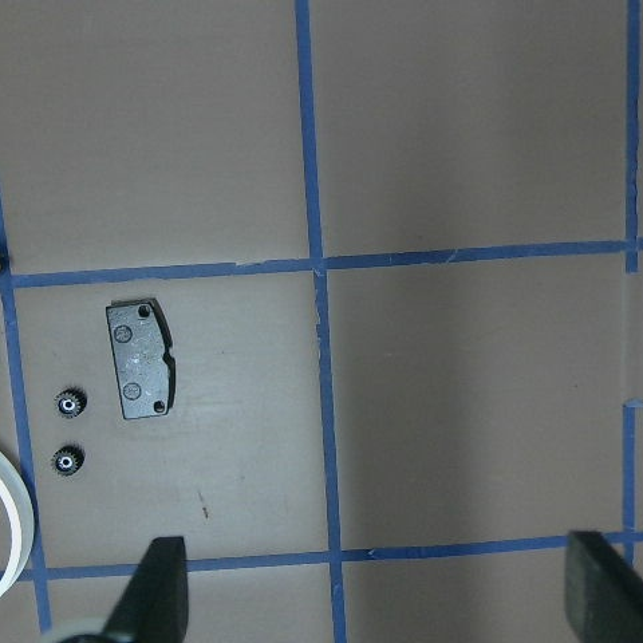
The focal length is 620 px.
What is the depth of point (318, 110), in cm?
46.0
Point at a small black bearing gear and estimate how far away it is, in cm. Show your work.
Location: (68, 458)
Endpoints: (56, 471), (80, 448)
Apparent size = √((80 - 56)² + (471 - 448)²) = 33 px
Actual size ≈ 2.5 cm
Distance from the camera = focal length · actual size / apparent size = 620 · 2.5 / 33 = 47.0 cm
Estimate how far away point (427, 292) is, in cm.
47.9
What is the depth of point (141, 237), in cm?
47.0
